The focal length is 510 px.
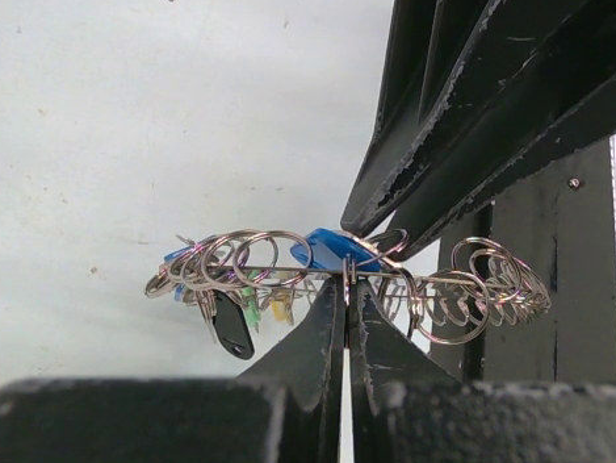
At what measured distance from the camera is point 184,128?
1.388ft

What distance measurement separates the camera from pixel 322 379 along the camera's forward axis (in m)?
0.08

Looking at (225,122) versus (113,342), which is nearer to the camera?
(113,342)

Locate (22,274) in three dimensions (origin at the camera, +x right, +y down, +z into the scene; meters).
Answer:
(-0.196, 0.029, 0.370)

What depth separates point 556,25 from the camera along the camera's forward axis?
0.348 feet

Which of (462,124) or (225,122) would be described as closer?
(462,124)

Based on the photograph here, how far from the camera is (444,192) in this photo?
140 mm

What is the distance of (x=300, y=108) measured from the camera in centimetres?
44.4

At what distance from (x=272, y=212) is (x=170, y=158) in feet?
0.30

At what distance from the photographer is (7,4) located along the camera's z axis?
0.44 metres

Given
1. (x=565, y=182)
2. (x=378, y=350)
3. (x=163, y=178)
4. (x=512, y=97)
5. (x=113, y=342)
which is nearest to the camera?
(x=378, y=350)

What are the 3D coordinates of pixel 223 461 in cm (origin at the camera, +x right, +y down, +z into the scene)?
(-0.5, 1.4, 3.2)

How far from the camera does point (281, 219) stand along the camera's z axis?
1.332ft

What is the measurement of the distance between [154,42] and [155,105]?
6.3 centimetres

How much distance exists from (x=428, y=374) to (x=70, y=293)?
34.2 centimetres

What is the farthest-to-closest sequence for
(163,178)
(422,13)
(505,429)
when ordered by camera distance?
(163,178), (422,13), (505,429)

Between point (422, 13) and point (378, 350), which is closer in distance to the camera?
point (378, 350)

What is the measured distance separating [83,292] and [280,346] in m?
0.31

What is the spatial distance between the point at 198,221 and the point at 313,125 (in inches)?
5.01

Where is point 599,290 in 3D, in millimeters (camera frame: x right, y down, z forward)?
(247, 50, 414)

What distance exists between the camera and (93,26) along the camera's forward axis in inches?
17.54

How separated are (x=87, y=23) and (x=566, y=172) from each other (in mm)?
440

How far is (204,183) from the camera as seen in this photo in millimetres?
409
